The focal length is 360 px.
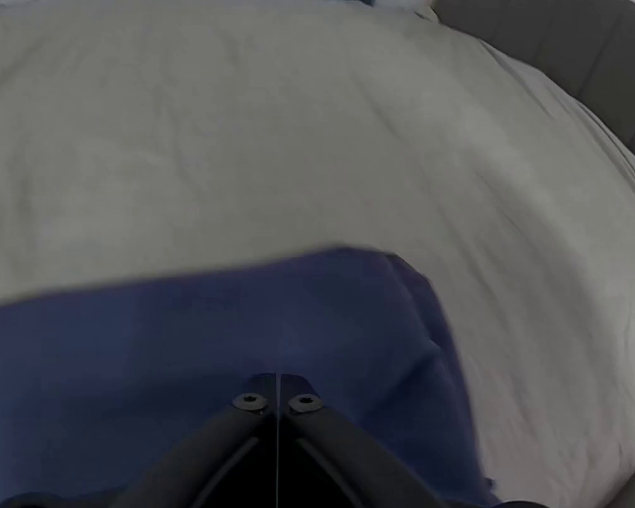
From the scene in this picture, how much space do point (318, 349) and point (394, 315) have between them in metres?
0.049

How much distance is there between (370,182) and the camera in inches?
11.79

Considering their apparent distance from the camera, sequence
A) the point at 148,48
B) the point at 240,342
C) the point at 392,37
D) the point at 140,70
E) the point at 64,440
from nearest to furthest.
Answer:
the point at 64,440 < the point at 240,342 < the point at 140,70 < the point at 148,48 < the point at 392,37

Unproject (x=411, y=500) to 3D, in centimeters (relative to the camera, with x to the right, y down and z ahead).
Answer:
(1.8, 4.6, 5.6)

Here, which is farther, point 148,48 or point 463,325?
point 148,48

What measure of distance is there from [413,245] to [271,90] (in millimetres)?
229

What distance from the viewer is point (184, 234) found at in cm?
22.0

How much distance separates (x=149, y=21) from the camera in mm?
455

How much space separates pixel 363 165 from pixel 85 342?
0.256 m

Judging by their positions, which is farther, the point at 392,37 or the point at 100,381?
the point at 392,37

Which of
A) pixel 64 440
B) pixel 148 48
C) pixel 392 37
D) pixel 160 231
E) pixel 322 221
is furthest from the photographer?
pixel 392 37

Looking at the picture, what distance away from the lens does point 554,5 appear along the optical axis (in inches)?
22.21

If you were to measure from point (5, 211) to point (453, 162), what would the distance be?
40.5 centimetres

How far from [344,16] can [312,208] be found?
2.184 feet

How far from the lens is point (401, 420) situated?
170 mm

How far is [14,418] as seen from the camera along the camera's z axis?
0.382 ft

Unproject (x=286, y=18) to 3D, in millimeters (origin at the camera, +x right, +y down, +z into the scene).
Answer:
(-51, -443, 578)

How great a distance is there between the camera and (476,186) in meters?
0.339

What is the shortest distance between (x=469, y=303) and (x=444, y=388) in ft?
0.279

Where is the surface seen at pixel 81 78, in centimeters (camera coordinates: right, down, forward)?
(-25.6, -18.9, 30.1)

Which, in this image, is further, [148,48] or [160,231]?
[148,48]

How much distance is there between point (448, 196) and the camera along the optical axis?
315 millimetres

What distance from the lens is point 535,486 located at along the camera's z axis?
0.168 meters
